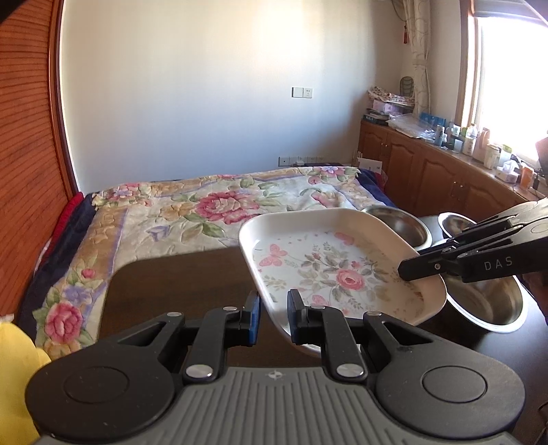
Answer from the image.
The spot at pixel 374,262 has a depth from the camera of 0.2m.
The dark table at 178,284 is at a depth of 0.3m.
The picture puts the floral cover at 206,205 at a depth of 1.0m.
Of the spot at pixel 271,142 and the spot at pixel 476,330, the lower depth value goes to the spot at pixel 476,330.
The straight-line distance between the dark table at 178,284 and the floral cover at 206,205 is 0.8m.
